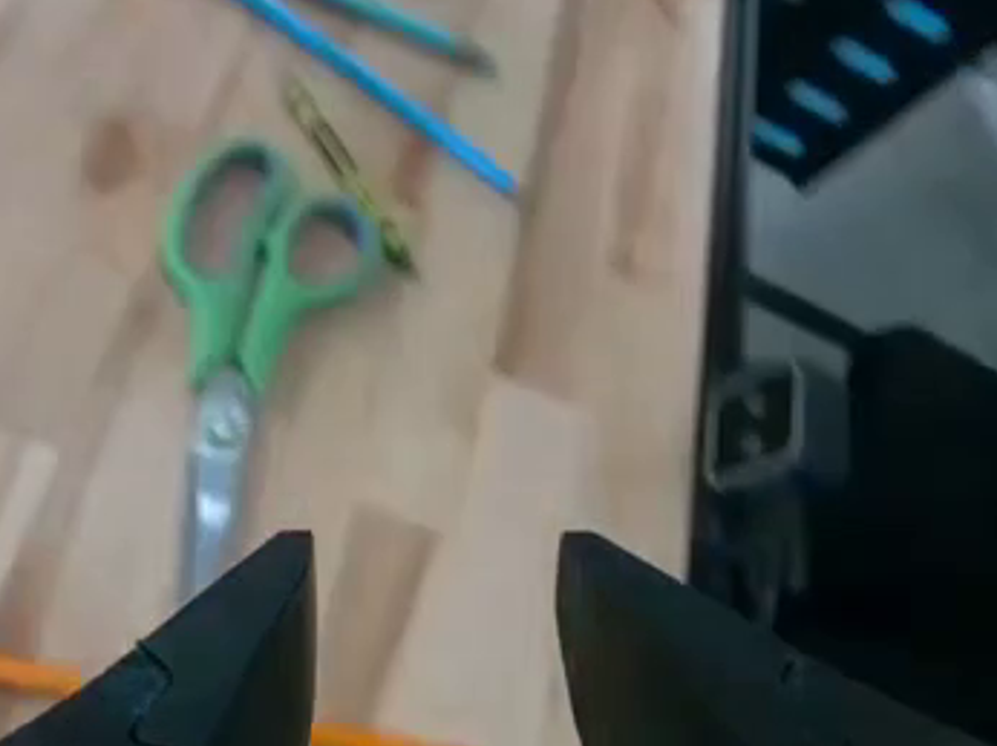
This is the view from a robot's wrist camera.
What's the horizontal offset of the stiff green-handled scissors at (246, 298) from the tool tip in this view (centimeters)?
5.1 cm left
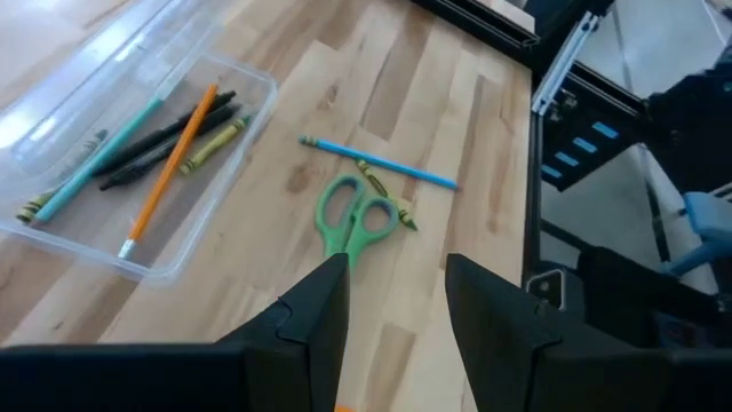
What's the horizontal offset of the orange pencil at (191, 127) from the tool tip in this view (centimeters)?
16.3 cm left
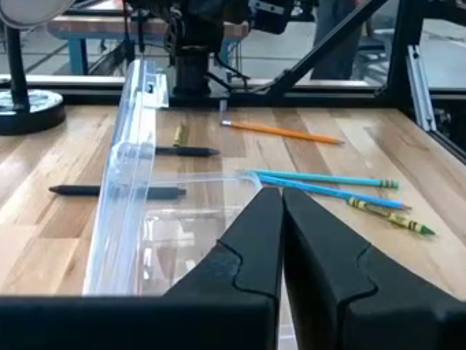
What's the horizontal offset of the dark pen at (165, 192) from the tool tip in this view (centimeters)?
9.9 cm left
